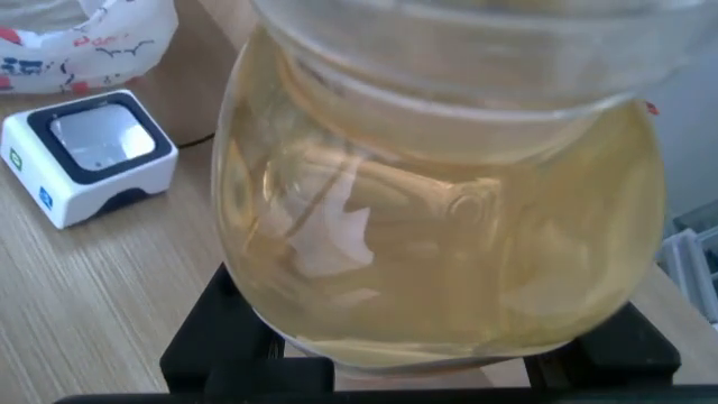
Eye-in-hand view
**How far from the camera would you say the spot at pixel (68, 273) is (millimetres)?**
328 mm

**How far from the camera would you say the spot at pixel (117, 166) is (millimetres)?**
341 mm

**How far from the camera would you say the spot at pixel (54, 140) is (millimetres)?**
326 mm

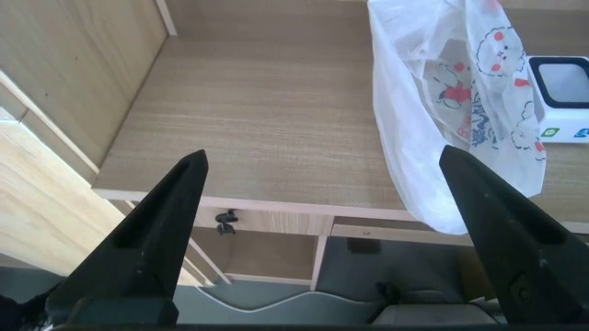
**How far from the camera would you say the bag seen at (452, 119) is (millimetres)?**
459 mm

**How far from the camera would you say the spot at pixel (326, 39) is (millimetres)?**
575 mm

**How far from the camera would you say the spot at pixel (276, 27) is (millimetres)?**
598 mm

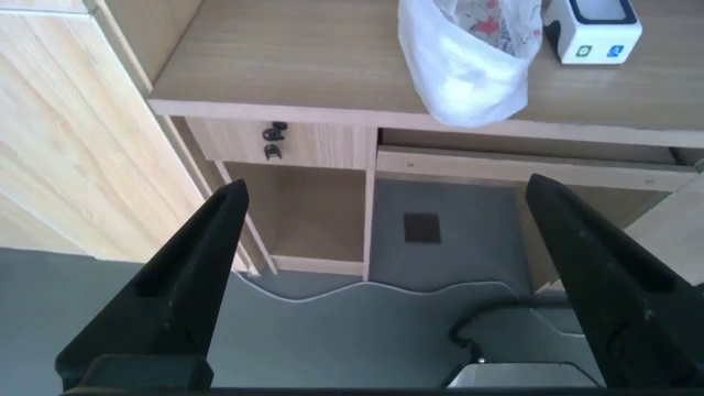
**How far from the camera would you say the spot at pixel (333, 186) is (millimetres)?**
1162 mm

**How far from the camera would you say the bag seen at (468, 55) is (millimetres)?**
397 mm

**How far from the camera would you say the spot at pixel (441, 190) is (millimetres)?**
1297 mm

